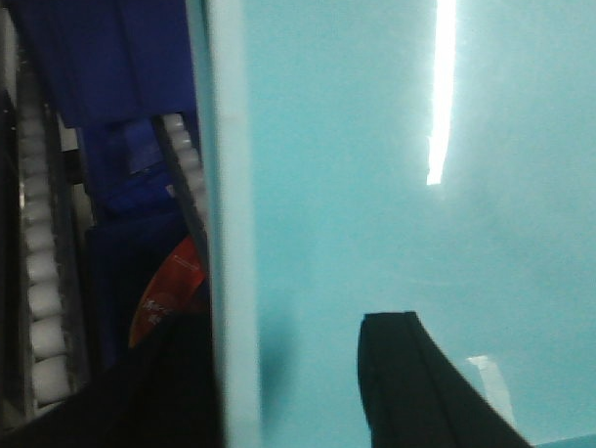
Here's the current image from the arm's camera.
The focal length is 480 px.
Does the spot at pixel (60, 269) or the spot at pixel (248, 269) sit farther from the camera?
Probably the spot at pixel (60, 269).
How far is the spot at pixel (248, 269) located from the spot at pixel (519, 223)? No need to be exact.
~14 cm
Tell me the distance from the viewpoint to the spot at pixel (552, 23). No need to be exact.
The spot at pixel (552, 23) sits about 18 cm away.
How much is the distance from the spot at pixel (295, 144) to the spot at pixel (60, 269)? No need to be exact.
It comes to 36 cm.
